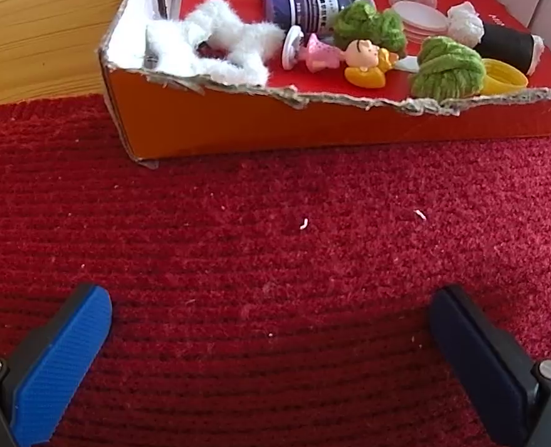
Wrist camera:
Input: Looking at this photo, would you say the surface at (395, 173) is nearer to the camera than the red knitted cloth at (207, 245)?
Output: No.
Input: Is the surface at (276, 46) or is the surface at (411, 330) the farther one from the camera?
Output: The surface at (276, 46).
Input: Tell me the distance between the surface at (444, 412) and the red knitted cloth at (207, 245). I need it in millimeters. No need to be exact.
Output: 94 millimetres.
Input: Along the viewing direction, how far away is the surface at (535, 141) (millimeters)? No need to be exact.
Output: 163 millimetres.
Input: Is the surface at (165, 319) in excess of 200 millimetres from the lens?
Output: No.
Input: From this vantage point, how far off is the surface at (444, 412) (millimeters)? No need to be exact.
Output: 100 millimetres.
